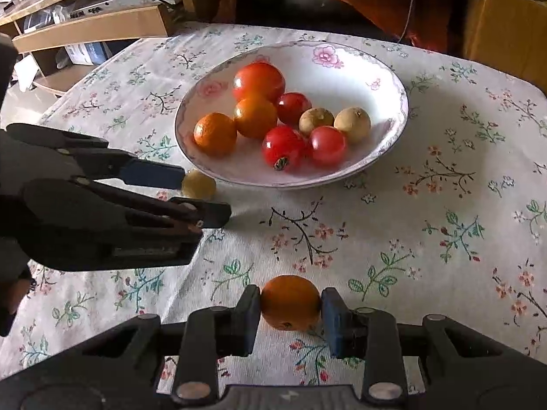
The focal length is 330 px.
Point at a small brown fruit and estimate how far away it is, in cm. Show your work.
Position in the image: (198, 185)
Opposite edges: (183, 179), (214, 195)
Span in the image = sqrt((214 - 183)^2 + (195 - 179)^2) = 35 px
Real span: about 2.5 cm
Depth = focal length * real span / span in the image = 330 * 2.5 / 35 = 23.6 cm
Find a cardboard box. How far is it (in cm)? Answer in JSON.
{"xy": [518, 42], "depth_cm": 24.9}
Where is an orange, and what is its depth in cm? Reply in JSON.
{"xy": [291, 301], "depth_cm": 13.7}
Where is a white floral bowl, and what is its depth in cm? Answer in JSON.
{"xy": [378, 63], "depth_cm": 25.4}
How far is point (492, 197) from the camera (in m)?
0.203
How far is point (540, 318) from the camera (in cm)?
14.9
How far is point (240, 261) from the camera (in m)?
0.207
